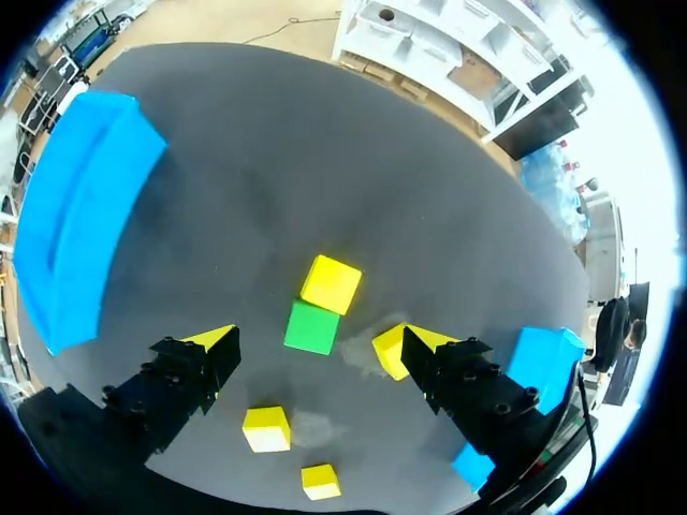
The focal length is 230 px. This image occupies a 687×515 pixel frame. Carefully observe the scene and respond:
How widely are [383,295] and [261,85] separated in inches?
9.01

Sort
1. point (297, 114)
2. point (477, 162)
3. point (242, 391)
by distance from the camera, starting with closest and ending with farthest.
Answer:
1. point (242, 391)
2. point (297, 114)
3. point (477, 162)

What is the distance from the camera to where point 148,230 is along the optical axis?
0.485 feet

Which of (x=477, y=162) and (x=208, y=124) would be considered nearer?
(x=208, y=124)

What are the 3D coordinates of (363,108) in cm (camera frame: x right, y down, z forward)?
(3.2, -13.6, 18.6)

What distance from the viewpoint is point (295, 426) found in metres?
0.148

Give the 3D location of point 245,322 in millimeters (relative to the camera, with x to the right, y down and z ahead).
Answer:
(-63, 53, 154)

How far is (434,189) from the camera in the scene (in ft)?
0.612

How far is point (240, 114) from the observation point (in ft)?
0.557

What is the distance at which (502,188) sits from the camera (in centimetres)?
20.3

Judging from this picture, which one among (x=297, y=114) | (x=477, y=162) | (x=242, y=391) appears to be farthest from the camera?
(x=477, y=162)

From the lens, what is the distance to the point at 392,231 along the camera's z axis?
0.579 feet

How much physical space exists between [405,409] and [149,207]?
0.291 m

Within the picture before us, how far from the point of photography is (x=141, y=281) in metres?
0.143

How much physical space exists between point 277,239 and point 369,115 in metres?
0.145

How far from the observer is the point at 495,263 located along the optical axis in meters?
0.190

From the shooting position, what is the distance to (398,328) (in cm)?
16.3

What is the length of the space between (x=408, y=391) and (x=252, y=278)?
16.3 centimetres

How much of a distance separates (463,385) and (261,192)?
172mm

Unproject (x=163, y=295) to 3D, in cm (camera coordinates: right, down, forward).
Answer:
(-13.5, 3.7, 14.6)

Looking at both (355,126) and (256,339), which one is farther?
(355,126)

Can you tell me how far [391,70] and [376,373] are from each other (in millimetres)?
1473
